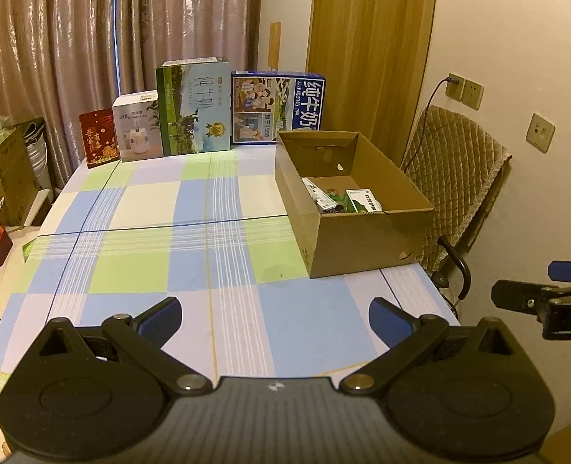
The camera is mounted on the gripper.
**Any idea how far the small red box at pixel 99,138 is from the white humidifier box at pixel 137,126?**
0.129 metres

**camera distance: pixel 81,205 less than the quilted chair at pixel 459,178? Answer yes or no.**
yes

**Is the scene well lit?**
Yes, the scene is brightly and evenly lit.

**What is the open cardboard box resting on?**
The open cardboard box is resting on the table.

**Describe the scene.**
A table with a pale blue, green and white checked surface fills much of the room, with several upright boxes along its far edge and an open cardboard box holding a few items near the right side. Curtains hang in the background, and a chair with a quilted cover stands to the right. Black gripper parts are visible along the bottom of the view.

